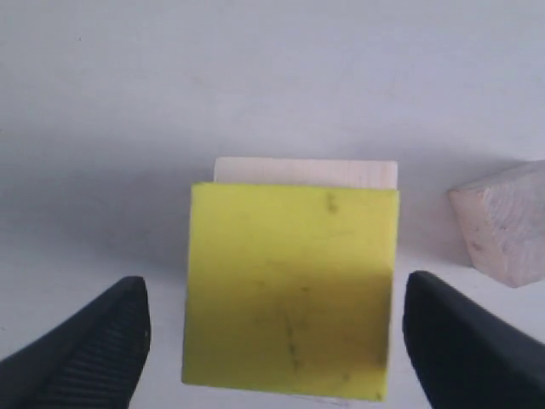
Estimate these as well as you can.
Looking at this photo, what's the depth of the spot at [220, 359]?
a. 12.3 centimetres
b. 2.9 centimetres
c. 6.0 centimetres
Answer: a.
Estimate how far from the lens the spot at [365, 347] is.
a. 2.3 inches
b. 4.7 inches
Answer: b.
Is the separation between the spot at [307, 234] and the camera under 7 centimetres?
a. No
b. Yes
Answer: a.
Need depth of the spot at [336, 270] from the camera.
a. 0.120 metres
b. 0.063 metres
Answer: a.
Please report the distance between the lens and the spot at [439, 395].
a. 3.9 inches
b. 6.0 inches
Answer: a.
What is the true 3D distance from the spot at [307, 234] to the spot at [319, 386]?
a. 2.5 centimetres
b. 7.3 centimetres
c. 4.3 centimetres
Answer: c.
